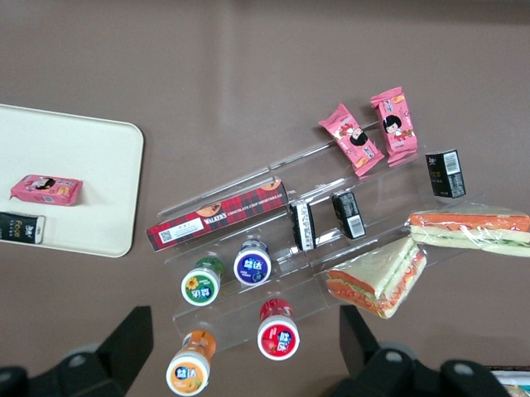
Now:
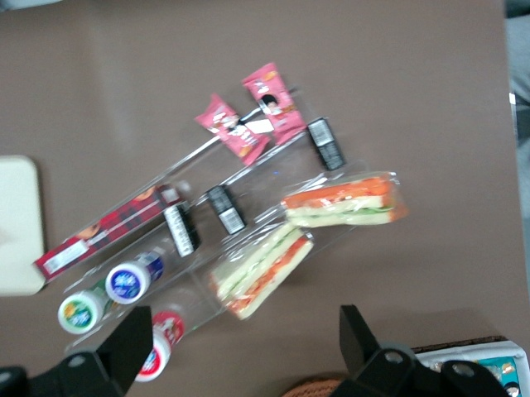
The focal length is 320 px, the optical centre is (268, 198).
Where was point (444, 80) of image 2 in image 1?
out of view
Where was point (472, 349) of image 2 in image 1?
[517, 375]
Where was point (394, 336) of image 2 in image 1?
[446, 351]
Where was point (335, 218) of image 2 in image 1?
[469, 243]
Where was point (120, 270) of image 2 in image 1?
[250, 255]
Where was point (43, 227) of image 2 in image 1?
[137, 195]
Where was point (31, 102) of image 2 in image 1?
[151, 73]
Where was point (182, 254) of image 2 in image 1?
[304, 249]
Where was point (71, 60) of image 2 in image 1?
[200, 41]
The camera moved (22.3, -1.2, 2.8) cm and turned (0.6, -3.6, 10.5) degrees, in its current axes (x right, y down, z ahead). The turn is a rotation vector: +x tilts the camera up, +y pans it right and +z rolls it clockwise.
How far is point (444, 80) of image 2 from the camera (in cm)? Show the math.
In image 1: out of view, so can't triangulate
Depth by eye ≈ 56.3 cm
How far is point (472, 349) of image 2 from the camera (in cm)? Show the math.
In image 1: (517, 375)
Lens distortion: small
Without the rotation = (517, 375) rotated by (-0.6, 3.6, -10.5) degrees = (583, 336)
Disparity in x = 583 − 472 = 111 px
Pixels from centre = 583 − 268 = 315 px
Depth = (focal length × move right − pixels from centre × move ahead) ÷ disparity = (320 × 22.3 − 315 × 2.8) ÷ 111 = (7136 − 882) ÷ 111 = 6254 ÷ 111 = 56.3 cm
